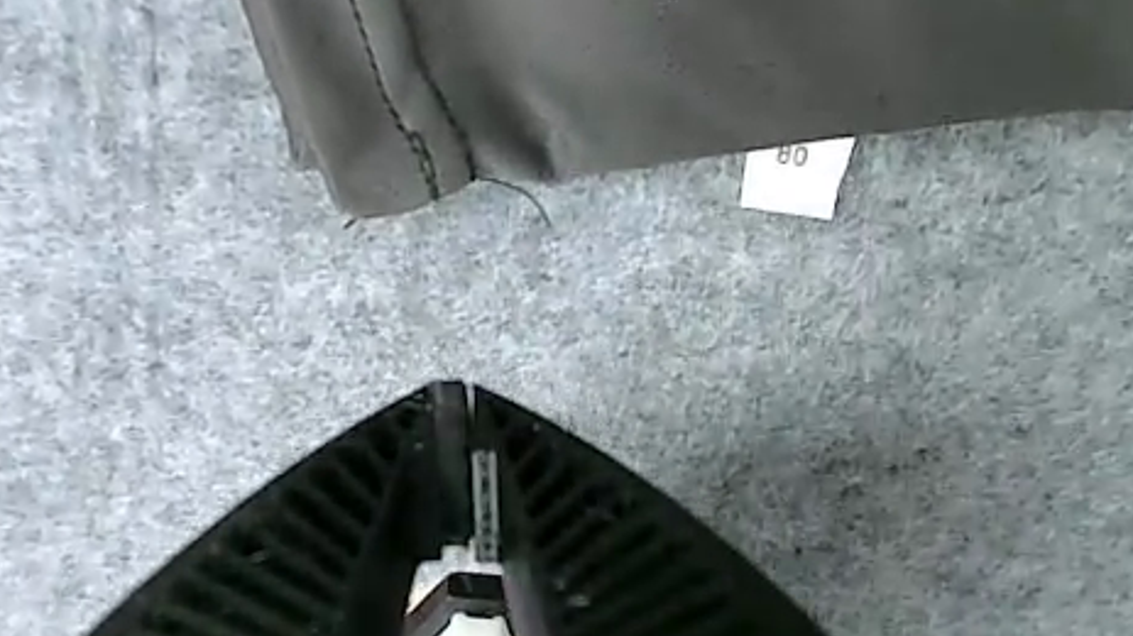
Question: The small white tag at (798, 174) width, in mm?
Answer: Around 11 millimeters

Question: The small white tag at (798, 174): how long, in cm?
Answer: Around 1.6 centimeters

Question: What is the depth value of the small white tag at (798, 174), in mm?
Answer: Around 180 millimeters

